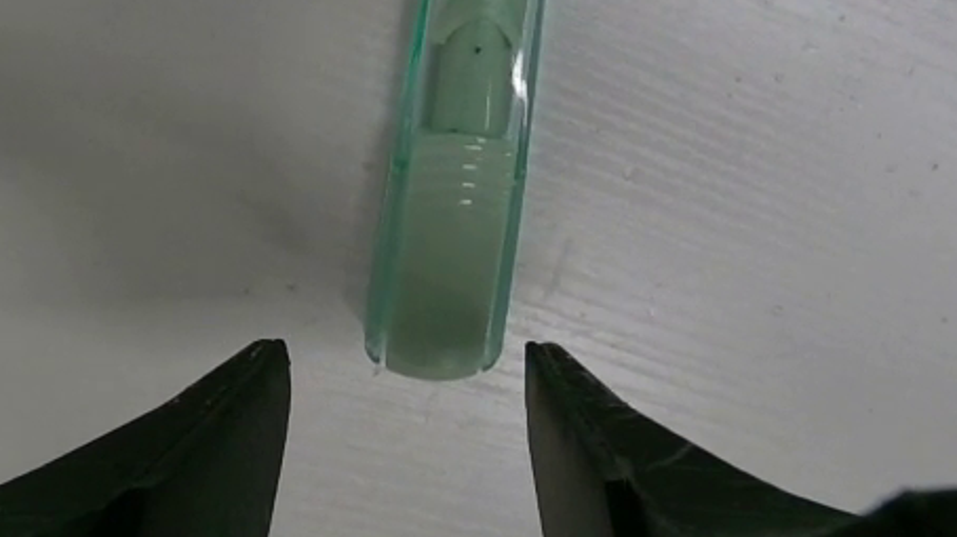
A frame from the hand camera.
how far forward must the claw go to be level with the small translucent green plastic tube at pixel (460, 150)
Around 0.026 meters.
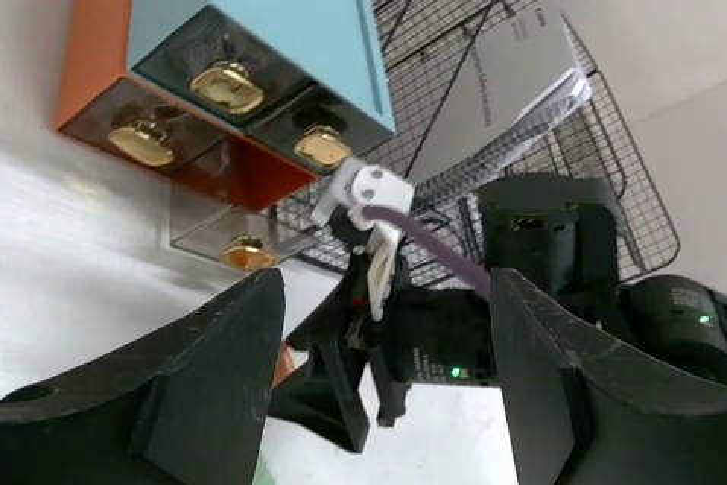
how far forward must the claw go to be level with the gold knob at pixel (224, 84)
Around 0.183 meters.
